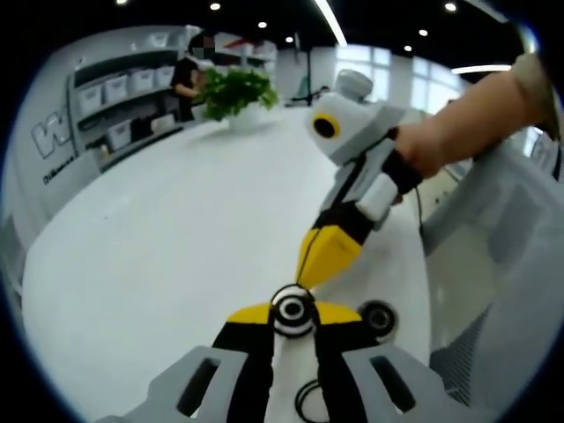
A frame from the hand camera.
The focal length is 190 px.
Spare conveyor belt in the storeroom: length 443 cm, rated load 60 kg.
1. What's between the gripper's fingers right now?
It's holding a small round black and silver part, like a wheel or bearing.
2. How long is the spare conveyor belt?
443 cm
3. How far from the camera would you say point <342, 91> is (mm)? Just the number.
136
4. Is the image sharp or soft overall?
soft and a bit blurry
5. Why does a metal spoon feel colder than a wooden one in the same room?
Metal conducts heat away from your hand faster than wood does.
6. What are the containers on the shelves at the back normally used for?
storing and organizing items
